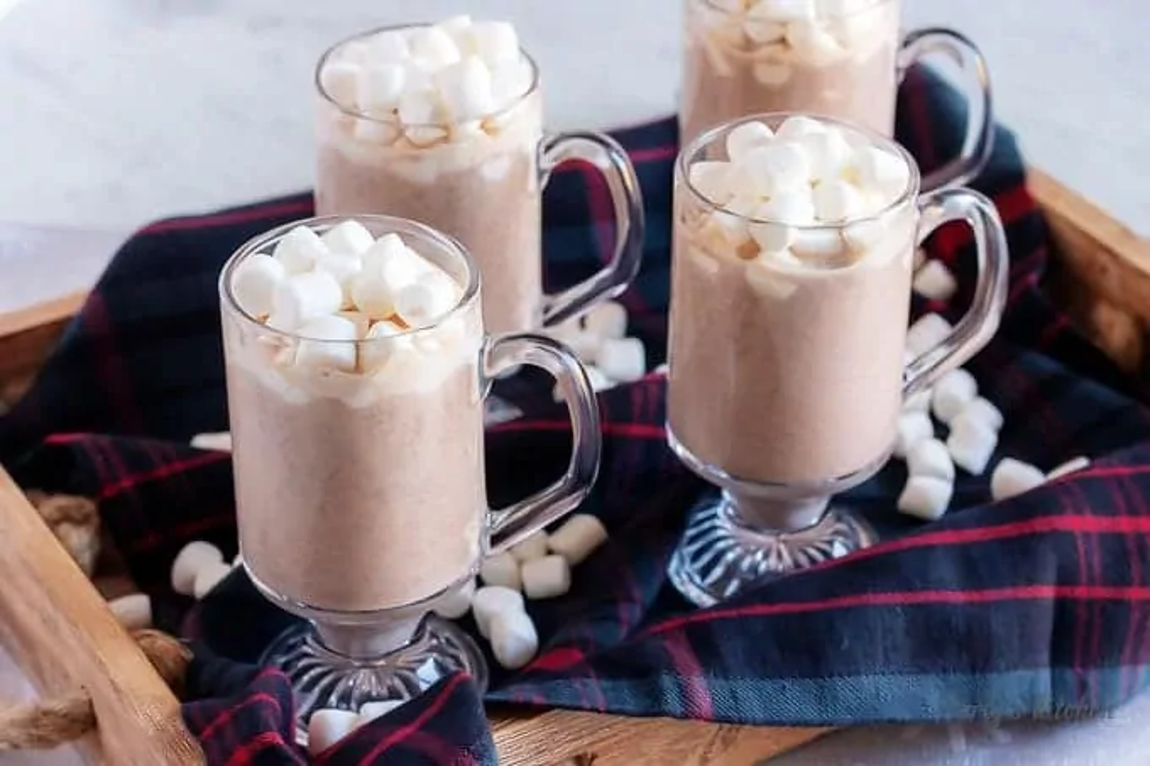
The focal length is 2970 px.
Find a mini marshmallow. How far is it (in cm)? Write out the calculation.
Pixel: (305, 300)
Opposite edges: (268, 318), (339, 283)
Size in pixels = √((339 − 268)² + (318 − 283)²) = 79 px
Real size ≈ 2.1 cm
Distance = focal length × real size / size in pixels = 2970 × 2.1 / 79 = 78.9 cm
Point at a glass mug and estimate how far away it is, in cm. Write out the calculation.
Pixel: (377, 481)
Opposite edges: (357, 709), (403, 222)
Size in pixels = √((403 − 357)² + (709 − 222)²) = 489 px
Real size ≈ 13.5 cm
Distance = focal length × real size / size in pixels = 2970 × 13.5 / 489 = 82.0 cm
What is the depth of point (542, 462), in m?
0.936
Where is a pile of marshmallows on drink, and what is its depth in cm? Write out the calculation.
Pixel: (430, 82)
Opposite edges: (327, 92), (530, 68)
Size in pixels = √((530 − 327)² + (92 − 68)²) = 204 px
Real size ≈ 6.3 cm
Distance = focal length × real size / size in pixels = 2970 × 6.3 / 204 = 91.7 cm
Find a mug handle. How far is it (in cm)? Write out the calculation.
Pixel: (580, 435)
Opposite edges: (547, 339), (547, 525)
Size in pixels = 525 − 339 = 186 px
Real size ≈ 5.3 cm
Distance = focal length × real size / size in pixels = 2970 × 5.3 / 186 = 84.6 cm
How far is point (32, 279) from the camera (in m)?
1.143
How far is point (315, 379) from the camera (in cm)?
78.7
